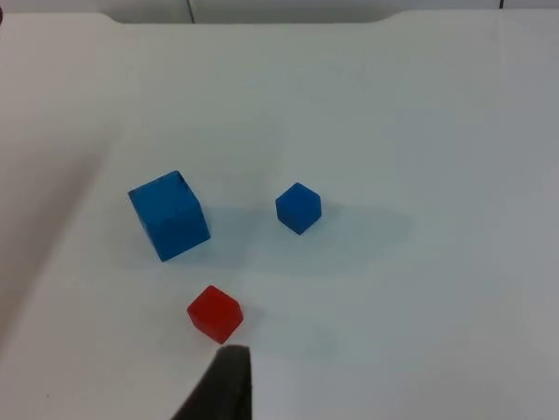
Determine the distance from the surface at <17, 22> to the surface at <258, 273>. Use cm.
approx 58.9 centimeters
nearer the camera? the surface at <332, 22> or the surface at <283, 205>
The surface at <283, 205> is closer to the camera.
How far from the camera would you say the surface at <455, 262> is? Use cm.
47.1 centimeters.
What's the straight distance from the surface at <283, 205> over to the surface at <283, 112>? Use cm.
16.7 centimeters
